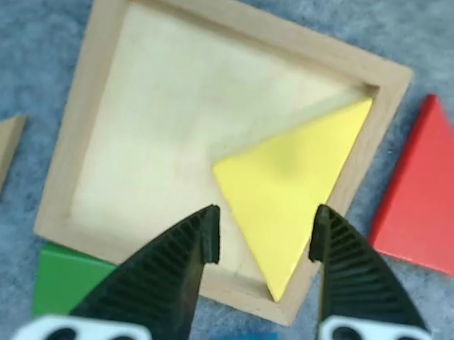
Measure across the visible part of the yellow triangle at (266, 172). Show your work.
True span: about 4.2 cm
Endpoints: (230, 156), (325, 200)
Apparent span = sqrt((325 - 230)^2 + (200 - 156)^2) = 105 px
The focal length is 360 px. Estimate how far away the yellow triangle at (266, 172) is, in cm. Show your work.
Distance = focal length * true span / apparent span = 360 * 4.2 / 105 = 14.4 cm
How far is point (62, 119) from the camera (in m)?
0.145
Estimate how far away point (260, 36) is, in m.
0.134
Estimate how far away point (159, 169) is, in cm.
15.4
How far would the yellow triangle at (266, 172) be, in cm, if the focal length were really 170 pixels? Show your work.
Distance = focal length * true span / apparent span = 170 * 4.2 / 105 = 6.8 cm
